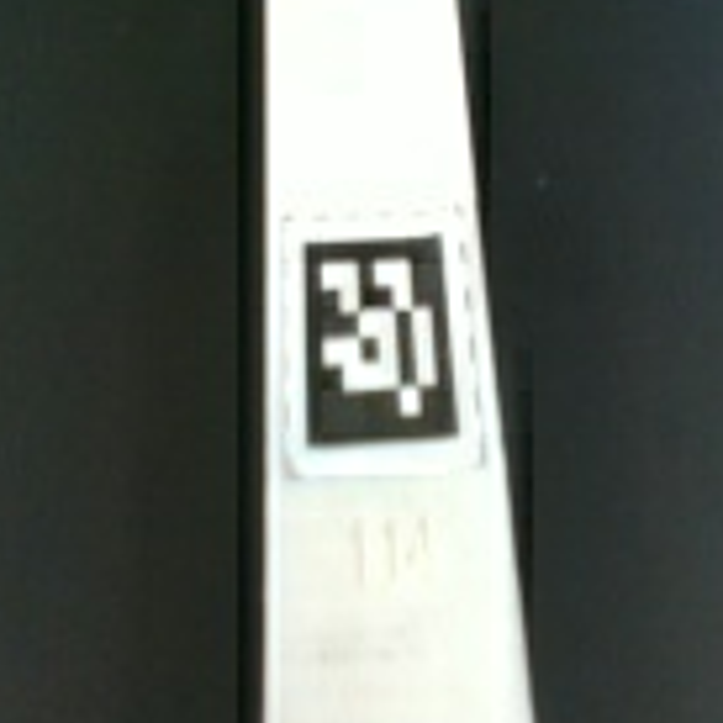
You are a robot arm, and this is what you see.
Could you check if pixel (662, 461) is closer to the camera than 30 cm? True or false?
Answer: true
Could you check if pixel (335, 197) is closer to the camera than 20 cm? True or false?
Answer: true
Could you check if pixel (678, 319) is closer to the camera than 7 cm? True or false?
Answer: false
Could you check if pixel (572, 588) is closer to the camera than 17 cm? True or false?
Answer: true
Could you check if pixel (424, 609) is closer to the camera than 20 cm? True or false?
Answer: true
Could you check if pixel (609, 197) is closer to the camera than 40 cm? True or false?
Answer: true
